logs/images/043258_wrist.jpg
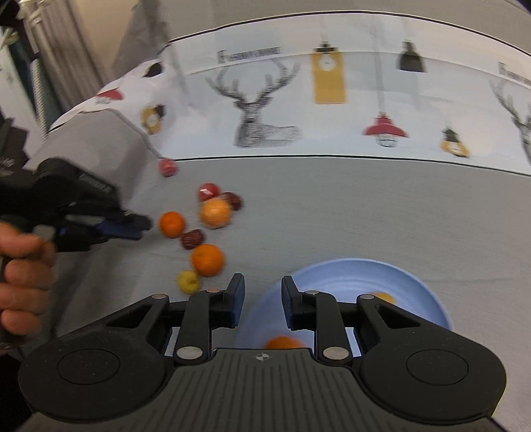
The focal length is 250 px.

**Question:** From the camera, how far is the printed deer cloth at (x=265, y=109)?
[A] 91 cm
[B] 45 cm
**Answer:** [B] 45 cm

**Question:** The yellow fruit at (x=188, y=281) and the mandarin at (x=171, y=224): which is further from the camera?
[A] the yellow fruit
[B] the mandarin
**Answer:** [B] the mandarin

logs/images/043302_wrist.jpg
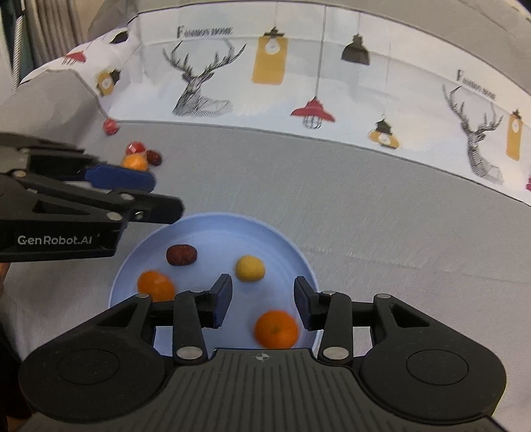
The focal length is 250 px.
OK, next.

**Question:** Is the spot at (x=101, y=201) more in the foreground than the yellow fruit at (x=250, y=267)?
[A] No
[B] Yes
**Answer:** [B] Yes

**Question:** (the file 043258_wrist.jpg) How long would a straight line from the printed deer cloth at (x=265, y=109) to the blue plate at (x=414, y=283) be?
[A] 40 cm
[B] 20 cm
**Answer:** [A] 40 cm

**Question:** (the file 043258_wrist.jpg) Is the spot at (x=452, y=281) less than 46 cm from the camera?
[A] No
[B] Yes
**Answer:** [B] Yes

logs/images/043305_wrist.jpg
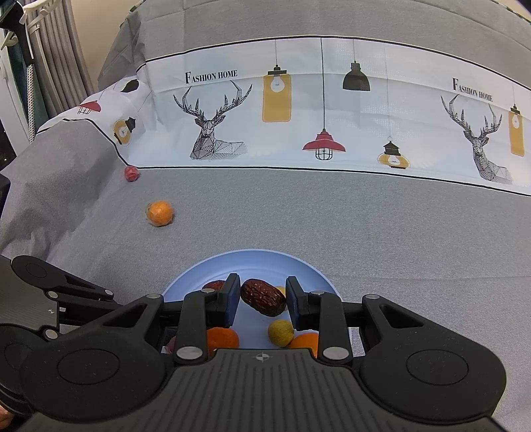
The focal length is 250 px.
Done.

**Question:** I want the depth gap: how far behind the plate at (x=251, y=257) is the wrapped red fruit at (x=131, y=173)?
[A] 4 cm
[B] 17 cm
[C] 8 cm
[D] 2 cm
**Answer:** [B] 17 cm

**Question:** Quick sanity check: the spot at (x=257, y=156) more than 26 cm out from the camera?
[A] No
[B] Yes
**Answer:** [B] Yes

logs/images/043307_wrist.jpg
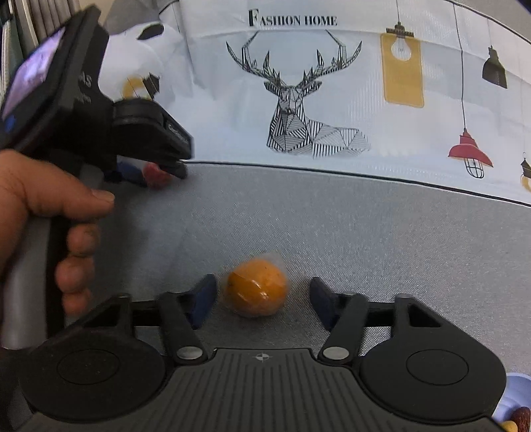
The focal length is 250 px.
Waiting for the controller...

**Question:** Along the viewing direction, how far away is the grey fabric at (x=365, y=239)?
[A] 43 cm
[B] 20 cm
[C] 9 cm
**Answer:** [B] 20 cm

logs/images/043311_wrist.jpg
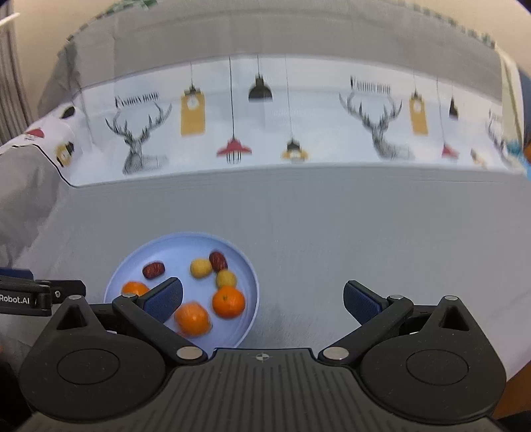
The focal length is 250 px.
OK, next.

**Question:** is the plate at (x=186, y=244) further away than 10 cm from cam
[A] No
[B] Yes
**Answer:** [B] Yes

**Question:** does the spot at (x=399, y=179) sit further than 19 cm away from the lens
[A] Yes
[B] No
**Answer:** [A] Yes

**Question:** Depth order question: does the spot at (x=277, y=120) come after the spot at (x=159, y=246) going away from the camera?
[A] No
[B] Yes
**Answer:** [B] Yes

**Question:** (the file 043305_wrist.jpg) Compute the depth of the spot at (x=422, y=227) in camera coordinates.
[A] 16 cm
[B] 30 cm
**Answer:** [B] 30 cm

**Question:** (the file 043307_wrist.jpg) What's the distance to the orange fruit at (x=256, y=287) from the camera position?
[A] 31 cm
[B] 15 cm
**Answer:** [B] 15 cm

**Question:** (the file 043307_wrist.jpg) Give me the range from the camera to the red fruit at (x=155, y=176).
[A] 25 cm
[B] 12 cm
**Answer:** [A] 25 cm

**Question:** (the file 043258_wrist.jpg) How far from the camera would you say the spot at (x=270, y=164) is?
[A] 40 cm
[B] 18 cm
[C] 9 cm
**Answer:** [A] 40 cm

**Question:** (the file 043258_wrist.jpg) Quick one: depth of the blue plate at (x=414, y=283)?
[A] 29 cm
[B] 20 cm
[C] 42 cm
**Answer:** [B] 20 cm

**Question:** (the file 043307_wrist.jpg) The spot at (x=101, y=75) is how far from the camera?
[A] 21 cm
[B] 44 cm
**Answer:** [A] 21 cm

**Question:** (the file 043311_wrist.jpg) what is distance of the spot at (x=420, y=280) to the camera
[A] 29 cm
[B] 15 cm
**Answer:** [A] 29 cm

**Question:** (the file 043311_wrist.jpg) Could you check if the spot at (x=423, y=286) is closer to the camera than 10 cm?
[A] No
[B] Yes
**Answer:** [A] No

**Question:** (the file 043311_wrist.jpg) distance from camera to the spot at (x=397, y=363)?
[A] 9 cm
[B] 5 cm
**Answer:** [B] 5 cm

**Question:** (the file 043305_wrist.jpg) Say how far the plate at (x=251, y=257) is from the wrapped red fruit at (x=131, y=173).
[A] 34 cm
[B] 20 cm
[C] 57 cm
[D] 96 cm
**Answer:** [A] 34 cm

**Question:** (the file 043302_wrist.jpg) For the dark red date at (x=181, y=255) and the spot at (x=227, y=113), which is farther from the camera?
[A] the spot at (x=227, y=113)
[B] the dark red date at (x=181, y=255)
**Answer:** [A] the spot at (x=227, y=113)

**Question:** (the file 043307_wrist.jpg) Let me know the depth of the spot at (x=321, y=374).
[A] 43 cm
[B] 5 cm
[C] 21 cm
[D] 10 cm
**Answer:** [B] 5 cm

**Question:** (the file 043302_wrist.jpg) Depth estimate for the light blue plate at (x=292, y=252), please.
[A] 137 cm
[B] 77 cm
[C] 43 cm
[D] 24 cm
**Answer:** [D] 24 cm

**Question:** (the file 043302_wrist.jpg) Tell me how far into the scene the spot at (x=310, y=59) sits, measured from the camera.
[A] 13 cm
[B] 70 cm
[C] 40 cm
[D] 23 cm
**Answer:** [C] 40 cm

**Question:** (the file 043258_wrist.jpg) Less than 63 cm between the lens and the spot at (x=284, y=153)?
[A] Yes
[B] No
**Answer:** [A] Yes

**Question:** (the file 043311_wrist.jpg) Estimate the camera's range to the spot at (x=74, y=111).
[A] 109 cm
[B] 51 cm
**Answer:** [B] 51 cm

